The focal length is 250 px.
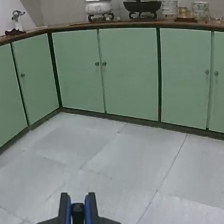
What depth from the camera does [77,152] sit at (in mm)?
1683

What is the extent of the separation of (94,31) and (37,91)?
2.213 feet

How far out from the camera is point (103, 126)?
1996 millimetres

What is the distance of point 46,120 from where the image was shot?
2.184 m

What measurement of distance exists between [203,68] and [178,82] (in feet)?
0.702

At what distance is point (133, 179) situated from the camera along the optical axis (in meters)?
1.377

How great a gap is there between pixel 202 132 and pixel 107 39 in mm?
962

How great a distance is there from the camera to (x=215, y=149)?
1597mm

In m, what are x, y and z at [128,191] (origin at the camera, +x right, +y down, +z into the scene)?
(0.094, 0.416, 1.292)

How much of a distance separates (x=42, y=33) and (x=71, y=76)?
0.450 m

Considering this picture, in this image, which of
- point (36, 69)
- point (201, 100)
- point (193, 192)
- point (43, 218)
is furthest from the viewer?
point (36, 69)

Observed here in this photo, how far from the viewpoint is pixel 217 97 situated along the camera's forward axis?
1595 millimetres

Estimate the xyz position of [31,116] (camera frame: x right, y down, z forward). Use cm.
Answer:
(-65.0, 3.2, 196.6)

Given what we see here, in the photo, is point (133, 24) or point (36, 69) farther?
point (36, 69)

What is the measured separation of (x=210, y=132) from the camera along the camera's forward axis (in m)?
1.717

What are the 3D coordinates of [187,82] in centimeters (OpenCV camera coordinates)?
(51.3, -20.8, 166.5)

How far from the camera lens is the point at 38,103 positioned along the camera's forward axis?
203.2cm

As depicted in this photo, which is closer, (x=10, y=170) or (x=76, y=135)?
(x=10, y=170)

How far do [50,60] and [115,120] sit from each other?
75.6 cm

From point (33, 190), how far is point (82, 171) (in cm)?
31.8

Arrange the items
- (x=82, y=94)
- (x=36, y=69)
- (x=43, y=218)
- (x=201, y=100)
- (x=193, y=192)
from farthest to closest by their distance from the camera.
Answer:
(x=82, y=94) → (x=36, y=69) → (x=201, y=100) → (x=193, y=192) → (x=43, y=218)

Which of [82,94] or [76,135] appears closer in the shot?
[76,135]

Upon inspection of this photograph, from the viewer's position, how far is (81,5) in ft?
7.831
